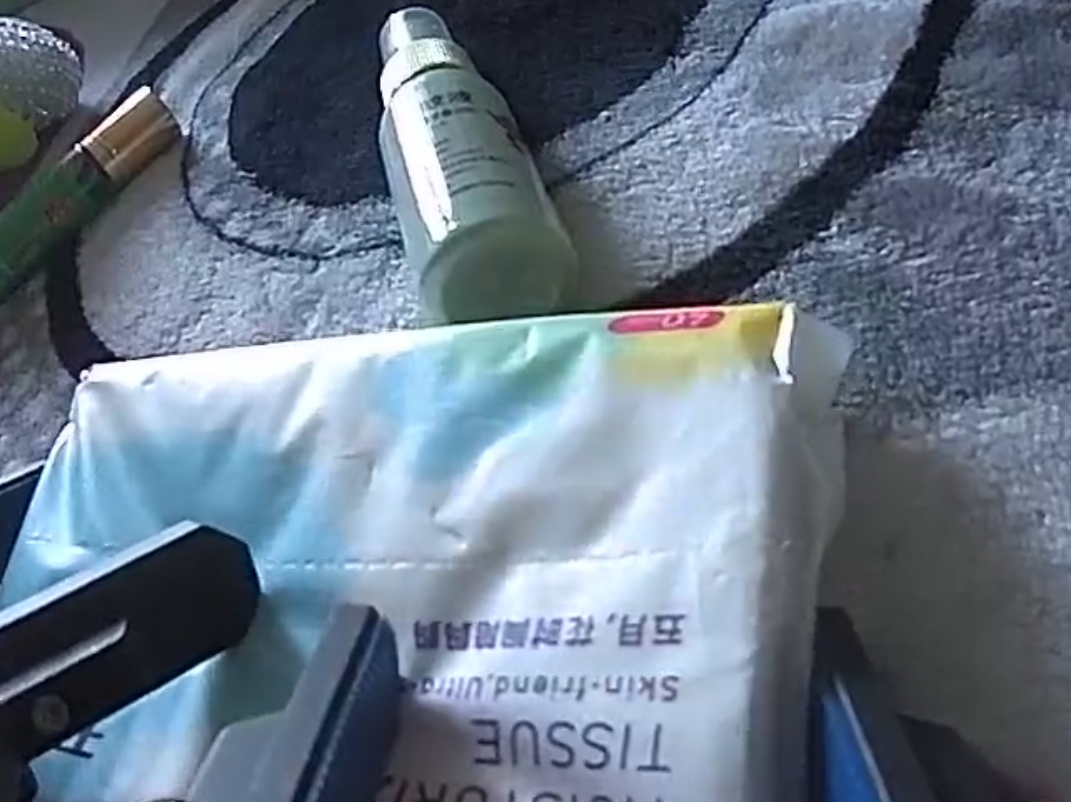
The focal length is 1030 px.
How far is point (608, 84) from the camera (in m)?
0.211
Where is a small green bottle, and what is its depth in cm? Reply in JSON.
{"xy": [487, 249], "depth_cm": 15.9}
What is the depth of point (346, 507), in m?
0.136
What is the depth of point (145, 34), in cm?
33.0
